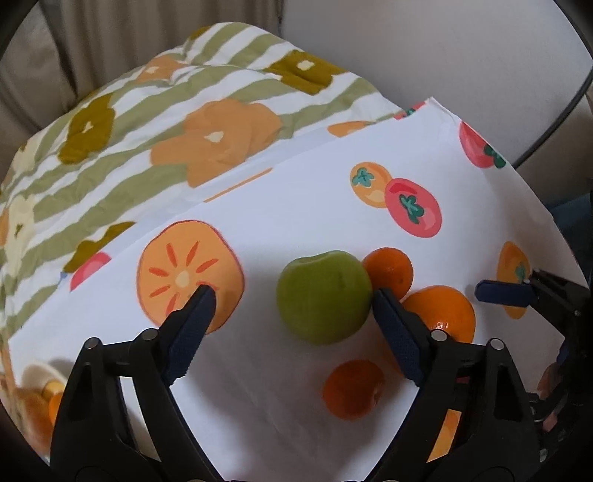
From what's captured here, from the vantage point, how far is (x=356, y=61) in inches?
28.08

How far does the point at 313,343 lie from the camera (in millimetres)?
108

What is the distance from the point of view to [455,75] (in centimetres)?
43.7

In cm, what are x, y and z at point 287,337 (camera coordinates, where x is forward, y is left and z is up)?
(13.4, 0.5, -7.1)

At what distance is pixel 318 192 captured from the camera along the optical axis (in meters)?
0.184

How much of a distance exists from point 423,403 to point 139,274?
18.4 centimetres

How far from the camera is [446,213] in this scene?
0.611ft

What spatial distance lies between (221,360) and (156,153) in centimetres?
45.2

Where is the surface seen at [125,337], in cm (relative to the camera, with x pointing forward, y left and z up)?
(11.9, 12.6, -8.2)

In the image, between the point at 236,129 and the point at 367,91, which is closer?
the point at 236,129

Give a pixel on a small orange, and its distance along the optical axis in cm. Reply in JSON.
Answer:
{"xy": [391, 270], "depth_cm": 12.7}

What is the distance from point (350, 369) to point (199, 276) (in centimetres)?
11.4

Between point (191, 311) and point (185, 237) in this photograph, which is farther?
point (185, 237)

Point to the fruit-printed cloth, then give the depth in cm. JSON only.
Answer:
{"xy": [296, 192], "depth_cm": 18.2}

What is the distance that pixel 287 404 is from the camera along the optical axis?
11.3 centimetres

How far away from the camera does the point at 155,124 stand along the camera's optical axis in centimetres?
44.1

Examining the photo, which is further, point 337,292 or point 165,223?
point 165,223

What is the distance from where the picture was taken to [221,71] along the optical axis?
491mm

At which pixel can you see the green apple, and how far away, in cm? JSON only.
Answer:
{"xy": [325, 297], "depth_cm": 10.1}

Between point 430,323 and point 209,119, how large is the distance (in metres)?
0.538
